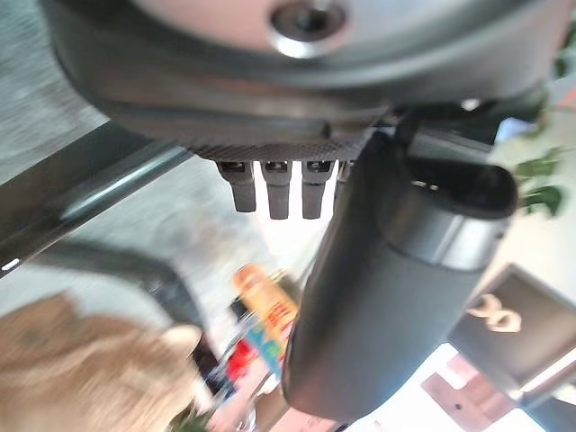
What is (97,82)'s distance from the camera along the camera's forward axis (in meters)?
0.053

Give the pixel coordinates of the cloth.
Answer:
(80, 360)

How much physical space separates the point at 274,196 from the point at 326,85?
143 mm

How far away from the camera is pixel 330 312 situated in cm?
6.7

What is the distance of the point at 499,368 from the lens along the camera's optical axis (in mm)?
1108

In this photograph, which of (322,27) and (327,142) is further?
(327,142)

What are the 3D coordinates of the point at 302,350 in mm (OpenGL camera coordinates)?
(1, -36, -79)

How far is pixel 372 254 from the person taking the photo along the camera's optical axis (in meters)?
0.055

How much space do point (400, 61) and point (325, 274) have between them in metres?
0.046

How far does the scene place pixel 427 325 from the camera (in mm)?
60

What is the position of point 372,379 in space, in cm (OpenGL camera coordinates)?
(1.9, -4.0, -7.2)

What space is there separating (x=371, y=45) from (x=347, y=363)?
0.071 meters

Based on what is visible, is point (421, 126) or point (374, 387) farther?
point (374, 387)

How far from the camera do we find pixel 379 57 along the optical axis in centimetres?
4.7

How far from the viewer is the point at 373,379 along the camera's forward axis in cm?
7.2

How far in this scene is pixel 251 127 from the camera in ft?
0.205

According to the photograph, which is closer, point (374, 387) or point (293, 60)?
point (293, 60)

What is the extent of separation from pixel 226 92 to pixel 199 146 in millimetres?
31
